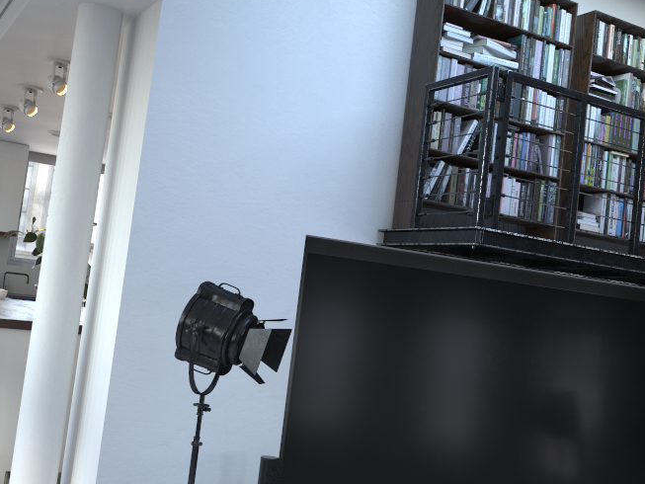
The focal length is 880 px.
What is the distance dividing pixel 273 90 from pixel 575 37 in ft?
7.24

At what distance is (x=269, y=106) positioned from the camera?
4.84 meters

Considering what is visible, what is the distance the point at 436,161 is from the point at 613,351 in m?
2.21

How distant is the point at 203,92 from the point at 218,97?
0.28 feet

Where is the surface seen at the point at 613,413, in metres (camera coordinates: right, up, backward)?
(2.11, -1.24, -6.21)

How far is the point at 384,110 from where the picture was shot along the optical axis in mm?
5182

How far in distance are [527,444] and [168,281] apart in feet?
9.09

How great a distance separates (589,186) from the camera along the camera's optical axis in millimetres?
5547

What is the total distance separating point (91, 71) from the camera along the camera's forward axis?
4.81m

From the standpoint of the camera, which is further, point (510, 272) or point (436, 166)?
point (510, 272)

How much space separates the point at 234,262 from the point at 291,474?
4.21ft

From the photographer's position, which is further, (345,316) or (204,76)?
(345,316)

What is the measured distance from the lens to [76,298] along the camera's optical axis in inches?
189

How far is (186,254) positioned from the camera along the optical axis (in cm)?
462

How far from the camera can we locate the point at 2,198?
10.7m

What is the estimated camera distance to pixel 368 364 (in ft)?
17.3

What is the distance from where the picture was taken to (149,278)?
14.9 ft

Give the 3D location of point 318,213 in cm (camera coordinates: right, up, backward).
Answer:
(-2, 16, -498)

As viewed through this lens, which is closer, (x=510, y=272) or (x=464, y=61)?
(x=464, y=61)

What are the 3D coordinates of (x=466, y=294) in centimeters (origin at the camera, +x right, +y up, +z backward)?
(93, -34, -560)

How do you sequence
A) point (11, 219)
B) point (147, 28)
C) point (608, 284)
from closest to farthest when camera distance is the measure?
point (147, 28), point (608, 284), point (11, 219)

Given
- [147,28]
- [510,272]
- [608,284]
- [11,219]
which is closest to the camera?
[147,28]

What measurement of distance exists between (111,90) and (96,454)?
195 centimetres
